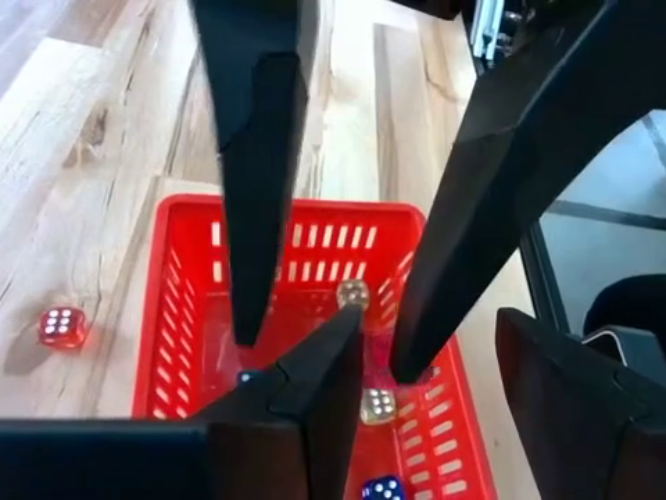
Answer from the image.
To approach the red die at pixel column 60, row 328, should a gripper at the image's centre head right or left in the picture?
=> left
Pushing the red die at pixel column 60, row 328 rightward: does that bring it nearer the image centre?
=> yes
